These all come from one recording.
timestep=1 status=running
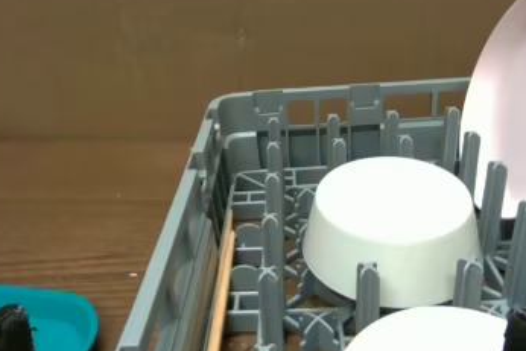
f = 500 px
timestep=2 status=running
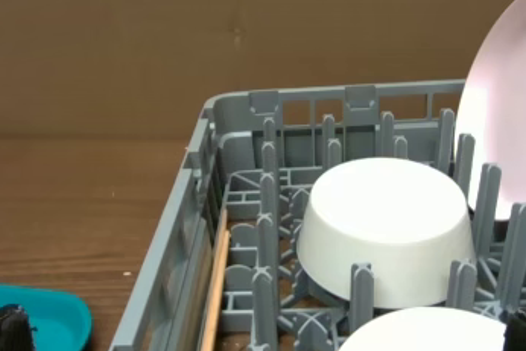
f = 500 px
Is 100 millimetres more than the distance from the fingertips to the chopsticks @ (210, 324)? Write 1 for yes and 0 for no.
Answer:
0
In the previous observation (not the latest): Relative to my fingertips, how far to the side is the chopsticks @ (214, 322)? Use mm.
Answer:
left: 34 millimetres
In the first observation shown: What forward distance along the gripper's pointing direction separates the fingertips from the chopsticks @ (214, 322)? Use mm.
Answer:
169 millimetres
